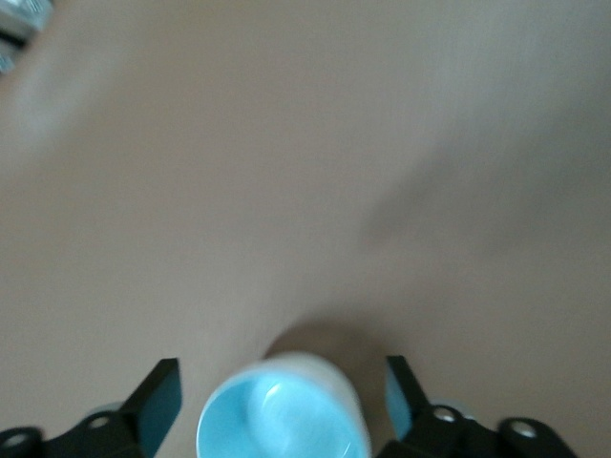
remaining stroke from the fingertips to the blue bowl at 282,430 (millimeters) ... 91
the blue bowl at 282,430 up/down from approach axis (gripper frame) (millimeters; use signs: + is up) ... -97
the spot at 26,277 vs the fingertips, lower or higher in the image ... higher
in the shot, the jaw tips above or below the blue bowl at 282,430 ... above
